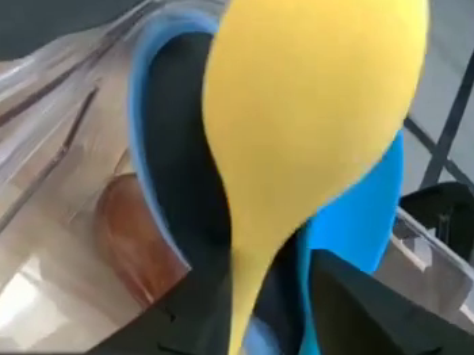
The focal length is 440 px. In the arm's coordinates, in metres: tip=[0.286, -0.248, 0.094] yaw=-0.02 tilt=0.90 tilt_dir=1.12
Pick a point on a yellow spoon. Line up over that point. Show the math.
Yellow spoon: at (318, 49)
Going straight down, the gripper lands at: (273, 266)
Error right in the picture ≈ -0.016 m, after correcting for the viewing angle (in raw pixels, the point is right of the landing spot)
Error up in the picture ≈ 0.029 m
Picture right, in the arm's axes = (cos(yaw), sin(yaw)) = (cos(-0.02), sin(-0.02)) = (1.000, -0.020)
Picture up, in the arm's axes = (-sin(yaw), cos(yaw)) = (0.020, 1.000)
Move = error right · picture right + error up · picture up = -0.016 · (1.000, -0.020) + 0.029 · (0.020, 1.000) = (-0.015, 0.029) m
Goal = tip + move = (0.286, -0.248) + (-0.015, 0.029) = (0.271, -0.219) m
Length of the move = √((-0.015)² + 0.029²) = 0.033 m
Lined up to begin with (within 0.02 m)? 0.033 ≥ 0.02, so no
